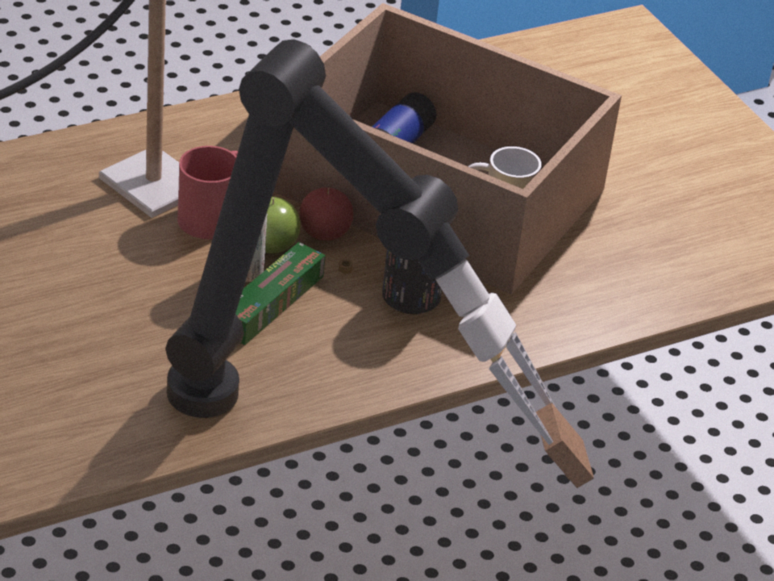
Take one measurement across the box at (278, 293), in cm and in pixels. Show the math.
Actual size: about 5.8 cm
Opposite edges: (261, 274), (289, 306)
Size in pixels = sqrt((289 - 261)^2 + (306 - 274)^2) = 43 px
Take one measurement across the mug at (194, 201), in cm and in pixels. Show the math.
Actual size: about 12.6 cm
Opposite edges: (186, 232), (211, 146)
Size in pixels = sqrt((211 - 186)^2 + (232 - 146)^2) = 90 px
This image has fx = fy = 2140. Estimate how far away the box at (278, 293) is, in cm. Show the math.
Depth = focal length * actual size / size in pixels = 2140 * 5.8 / 43 = 288.7 cm
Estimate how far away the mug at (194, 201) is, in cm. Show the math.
Depth = focal length * actual size / size in pixels = 2140 * 12.6 / 90 = 299.6 cm
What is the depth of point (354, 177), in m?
2.451
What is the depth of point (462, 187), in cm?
292.5
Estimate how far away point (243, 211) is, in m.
2.517
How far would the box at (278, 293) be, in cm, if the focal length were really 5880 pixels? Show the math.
Depth = focal length * actual size / size in pixels = 5880 * 5.8 / 43 = 793.1 cm
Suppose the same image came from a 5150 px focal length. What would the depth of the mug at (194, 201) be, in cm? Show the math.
Depth = focal length * actual size / size in pixels = 5150 * 12.6 / 90 = 721.0 cm
